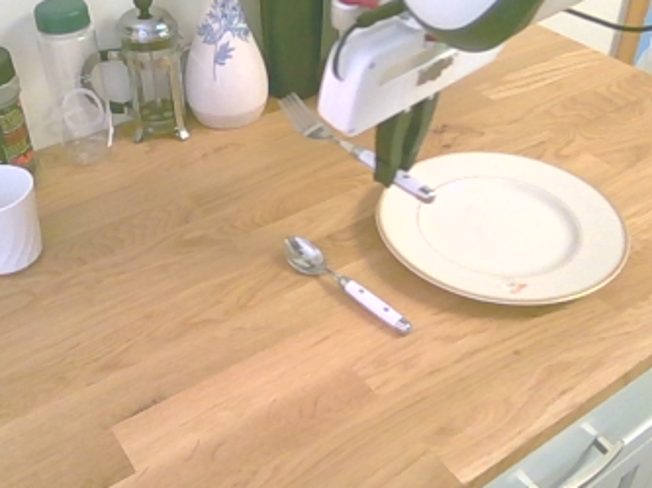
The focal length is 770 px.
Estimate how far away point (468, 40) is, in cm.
43.6
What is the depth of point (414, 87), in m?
0.615
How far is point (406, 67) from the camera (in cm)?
59.6
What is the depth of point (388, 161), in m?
0.692
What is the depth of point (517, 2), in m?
0.405
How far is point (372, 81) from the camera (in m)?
0.570
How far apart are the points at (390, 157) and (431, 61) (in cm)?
10.5
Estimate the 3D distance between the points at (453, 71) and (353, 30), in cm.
13.7
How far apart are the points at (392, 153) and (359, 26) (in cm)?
16.3
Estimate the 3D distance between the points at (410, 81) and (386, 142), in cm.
8.3
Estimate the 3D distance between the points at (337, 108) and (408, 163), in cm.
14.5
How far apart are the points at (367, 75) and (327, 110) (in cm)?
4.5
